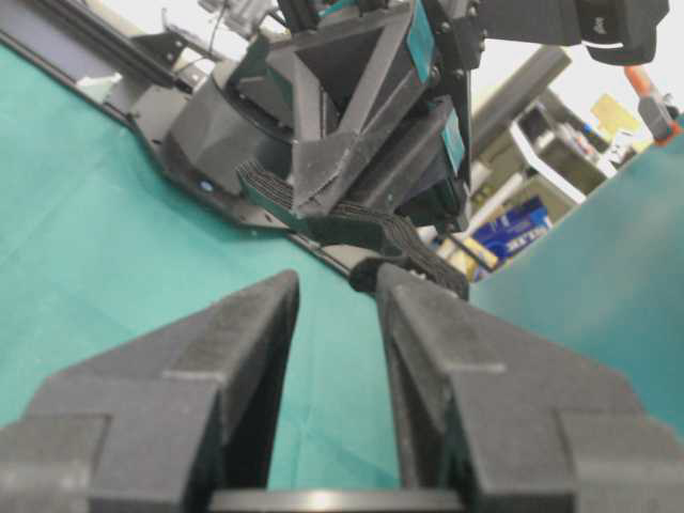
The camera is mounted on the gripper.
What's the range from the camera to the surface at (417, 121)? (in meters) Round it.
0.22 m
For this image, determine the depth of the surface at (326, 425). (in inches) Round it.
23 in
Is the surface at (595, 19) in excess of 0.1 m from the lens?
yes
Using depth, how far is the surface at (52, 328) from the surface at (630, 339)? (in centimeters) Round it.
51 cm
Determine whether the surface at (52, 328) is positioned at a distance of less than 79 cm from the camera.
yes
